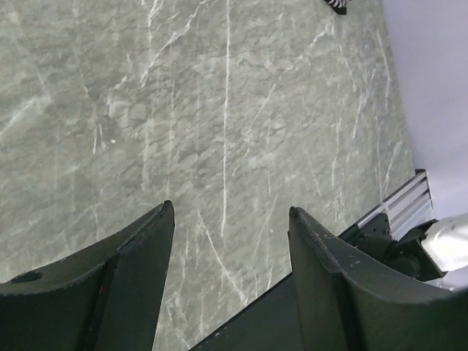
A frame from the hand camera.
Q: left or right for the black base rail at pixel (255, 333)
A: right
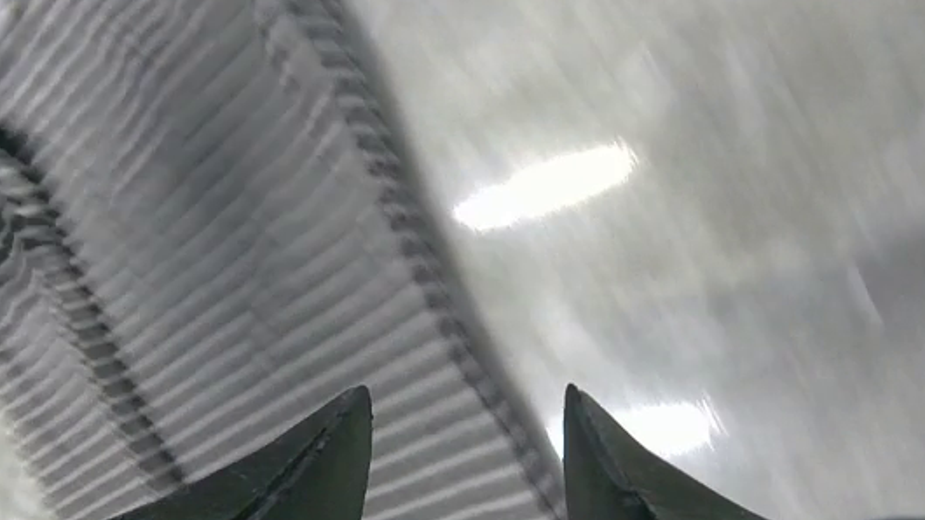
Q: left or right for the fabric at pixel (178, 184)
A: left
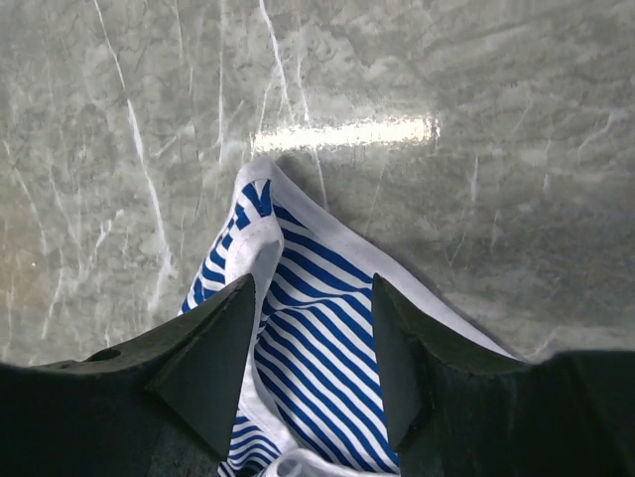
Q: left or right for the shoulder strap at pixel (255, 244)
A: left
